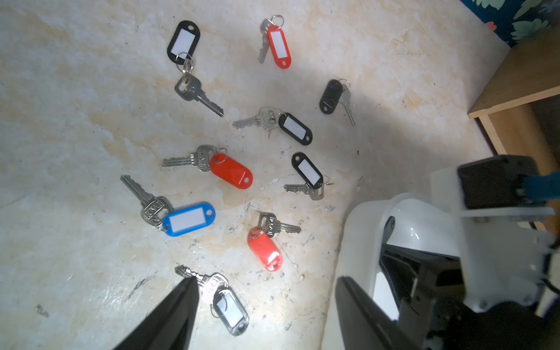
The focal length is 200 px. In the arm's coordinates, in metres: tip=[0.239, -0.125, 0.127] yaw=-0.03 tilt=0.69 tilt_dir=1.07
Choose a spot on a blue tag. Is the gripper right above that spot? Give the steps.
Blue tag: pixel (188, 219)
Spot straight below the gripper: (234, 242)
Offset right in the image ~ -0.045 m
Offset up in the image ~ 0.024 m
Image right, in the arm's axes = (cos(yaw), sin(yaw)) = (cos(-0.03), sin(-0.03)) = (1.000, -0.030)
Image up, in the arm's axes = (-sin(yaw), cos(yaw)) = (0.030, 1.000)
Move = offset right * image right + offset up * image up = -0.045 * (1.000, -0.030) + 0.024 * (0.030, 1.000) = (-0.044, 0.025) m
Target = tip + move = (0.239, -0.125) + (-0.044, 0.025) = (0.195, -0.100) m
Distance to move = sqrt((-0.044)**2 + 0.025**2) = 0.051 m
Lined up (within 0.02 m)? 0.051 >= 0.02, so no
